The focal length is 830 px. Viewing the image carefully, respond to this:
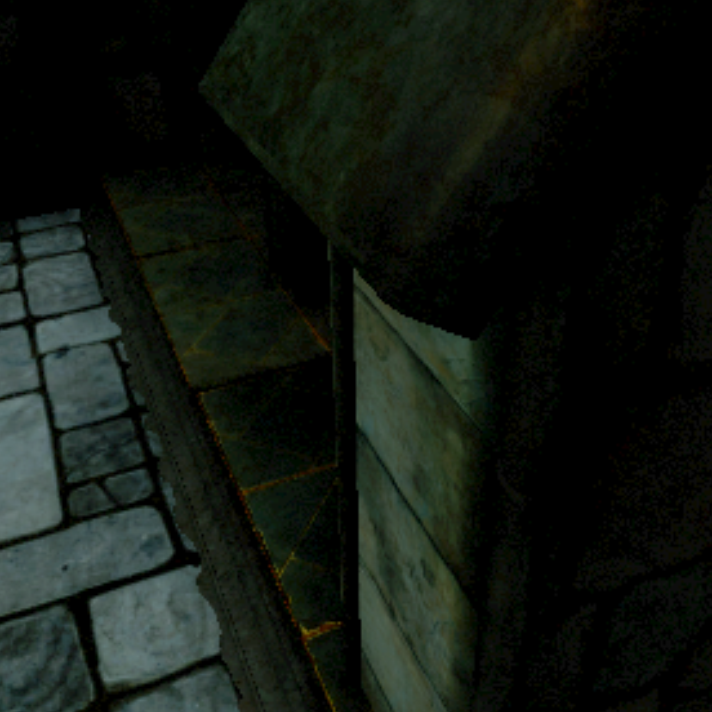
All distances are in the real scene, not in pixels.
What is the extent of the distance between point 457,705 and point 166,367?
124 inches

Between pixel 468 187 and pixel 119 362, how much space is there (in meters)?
4.38

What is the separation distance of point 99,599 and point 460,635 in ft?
7.29

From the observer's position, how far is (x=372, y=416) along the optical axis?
213 cm

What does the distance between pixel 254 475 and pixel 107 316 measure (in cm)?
225

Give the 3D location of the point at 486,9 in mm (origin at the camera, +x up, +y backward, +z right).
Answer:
(442, -1031, 165)

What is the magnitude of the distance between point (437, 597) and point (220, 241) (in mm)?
4096

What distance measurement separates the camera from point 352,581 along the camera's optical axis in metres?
2.67

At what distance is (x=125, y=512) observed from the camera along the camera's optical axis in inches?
160

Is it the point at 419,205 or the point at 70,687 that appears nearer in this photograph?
the point at 419,205

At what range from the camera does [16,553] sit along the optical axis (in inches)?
151

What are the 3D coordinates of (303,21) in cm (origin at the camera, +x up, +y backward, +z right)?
(59, -142, -9)

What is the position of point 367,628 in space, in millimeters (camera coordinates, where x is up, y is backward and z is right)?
(-871, -2708, 35)

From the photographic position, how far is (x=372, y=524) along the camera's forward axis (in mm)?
2372

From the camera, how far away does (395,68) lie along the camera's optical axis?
1.15m

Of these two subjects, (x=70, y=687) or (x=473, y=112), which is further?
(x=70, y=687)

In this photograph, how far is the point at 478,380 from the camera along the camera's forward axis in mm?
1520

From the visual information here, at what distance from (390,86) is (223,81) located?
1.92 ft

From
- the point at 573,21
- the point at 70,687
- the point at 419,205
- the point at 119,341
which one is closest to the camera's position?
the point at 573,21

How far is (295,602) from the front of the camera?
3254 millimetres

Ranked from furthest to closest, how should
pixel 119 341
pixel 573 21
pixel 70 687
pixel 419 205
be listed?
pixel 119 341, pixel 70 687, pixel 419 205, pixel 573 21

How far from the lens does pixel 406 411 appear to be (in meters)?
1.90
